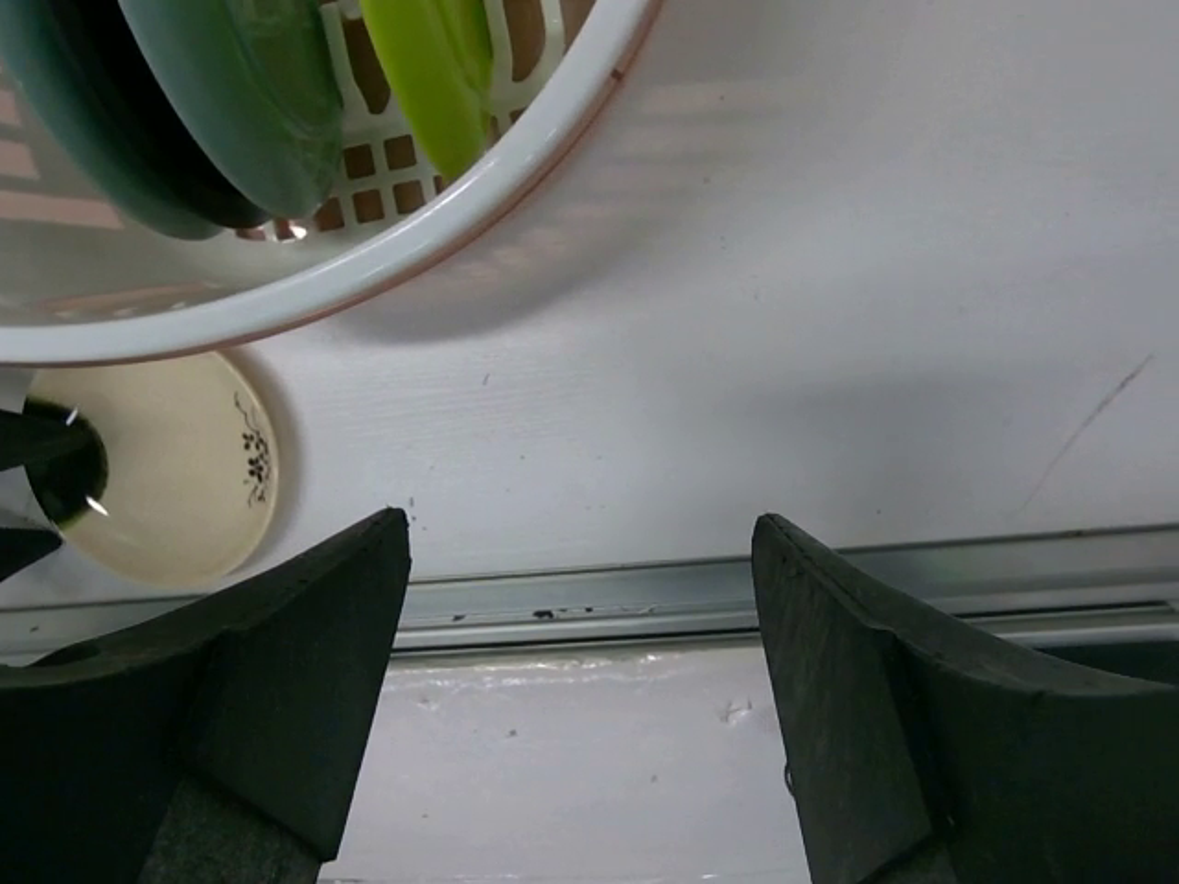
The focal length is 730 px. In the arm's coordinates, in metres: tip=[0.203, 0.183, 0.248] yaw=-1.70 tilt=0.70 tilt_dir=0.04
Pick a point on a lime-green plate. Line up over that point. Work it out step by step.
Lime-green plate: at (433, 74)
Going straight down, the gripper lands at: (658, 391)
Error right in the picture ~ -0.068 m
Error up in the picture ~ 0.121 m
Picture right, in the arm's axes = (cos(yaw), sin(yaw)) = (cos(-1.70), sin(-1.70)) = (-0.129, -0.992)
Picture up, in the arm's axes = (-sin(yaw), cos(yaw)) = (0.992, -0.129)
Move = error right * picture right + error up * picture up = -0.068 * (-0.129, -0.992) + 0.121 * (0.992, -0.129) = (0.129, 0.052) m
New position = tip + move = (0.203, 0.183) + (0.129, 0.052) = (0.332, 0.235) m
Distance to move = sqrt(0.129**2 + 0.052**2) = 0.139 m
Lined up to begin with (within 0.02 m)? 0.139 >= 0.02, so no
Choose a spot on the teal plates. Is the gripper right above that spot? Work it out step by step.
Teal plates: at (240, 93)
Going straight down, the gripper lands at: (658, 391)
Error right in the picture ~ -0.135 m
Error up in the picture ~ 0.117 m
Picture right, in the arm's axes = (cos(yaw), sin(yaw)) = (cos(-1.70), sin(-1.70)) = (-0.129, -0.992)
Picture up, in the arm's axes = (-sin(yaw), cos(yaw)) = (0.992, -0.129)
Move = error right * picture right + error up * picture up = -0.135 * (-0.129, -0.992) + 0.117 * (0.992, -0.129) = (0.133, 0.119) m
New position = tip + move = (0.203, 0.183) + (0.133, 0.119) = (0.336, 0.302) m
Distance to move = sqrt(0.133**2 + 0.119**2) = 0.178 m
Lined up (within 0.02 m)? 0.178 >= 0.02, so no
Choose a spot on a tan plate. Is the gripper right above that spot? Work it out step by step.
Tan plate: at (166, 470)
Going straight down, the gripper lands at: (658, 391)
Error right in the picture ~ -0.279 m
Error up in the picture ~ -0.049 m
Picture right, in the arm's axes = (cos(yaw), sin(yaw)) = (cos(-1.70), sin(-1.70)) = (-0.129, -0.992)
Picture up, in the arm's axes = (-sin(yaw), cos(yaw)) = (0.992, -0.129)
Move = error right * picture right + error up * picture up = -0.279 * (-0.129, -0.992) + (-0.049) * (0.992, -0.129) = (-0.013, 0.283) m
New position = tip + move = (0.203, 0.183) + (-0.013, 0.283) = (0.190, 0.466) m
Distance to move = sqrt((-0.013)**2 + 0.283**2) = 0.283 m
Lined up (within 0.02 m)? 0.283 >= 0.02, so no
